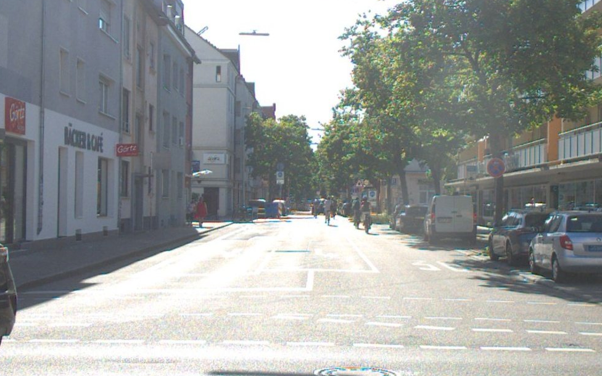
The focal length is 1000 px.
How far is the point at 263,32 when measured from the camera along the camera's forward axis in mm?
45354

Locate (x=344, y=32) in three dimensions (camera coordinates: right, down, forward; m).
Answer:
(2.84, -9.58, 64.43)

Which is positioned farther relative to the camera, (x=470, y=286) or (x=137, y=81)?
(x=137, y=81)

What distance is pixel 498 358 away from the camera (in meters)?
9.94

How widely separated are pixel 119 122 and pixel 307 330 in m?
28.0

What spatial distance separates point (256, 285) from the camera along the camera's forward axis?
1902cm

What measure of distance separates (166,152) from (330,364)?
43391 millimetres

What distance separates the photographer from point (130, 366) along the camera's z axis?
9035 mm

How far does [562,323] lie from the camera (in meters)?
13.4

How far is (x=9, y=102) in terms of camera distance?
24563 millimetres

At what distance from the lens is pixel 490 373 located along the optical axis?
8809 millimetres

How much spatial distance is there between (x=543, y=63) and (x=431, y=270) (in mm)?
8583

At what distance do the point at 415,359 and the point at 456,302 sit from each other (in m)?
6.53

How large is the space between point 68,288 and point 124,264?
24.5 ft

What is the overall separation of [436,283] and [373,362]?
432 inches

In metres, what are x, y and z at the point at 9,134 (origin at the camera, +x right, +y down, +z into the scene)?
(-7.24, -1.28, 24.78)

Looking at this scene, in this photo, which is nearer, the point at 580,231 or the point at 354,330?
the point at 354,330

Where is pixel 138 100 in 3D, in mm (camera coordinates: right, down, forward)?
(-7152, -3666, 43915)

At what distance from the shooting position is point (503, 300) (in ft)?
55.5

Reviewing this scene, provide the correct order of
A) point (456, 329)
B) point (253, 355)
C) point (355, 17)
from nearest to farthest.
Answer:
point (253, 355) < point (456, 329) < point (355, 17)

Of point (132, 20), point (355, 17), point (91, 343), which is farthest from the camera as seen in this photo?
point (355, 17)

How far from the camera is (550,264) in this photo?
2255cm

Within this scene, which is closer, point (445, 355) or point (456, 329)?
point (445, 355)
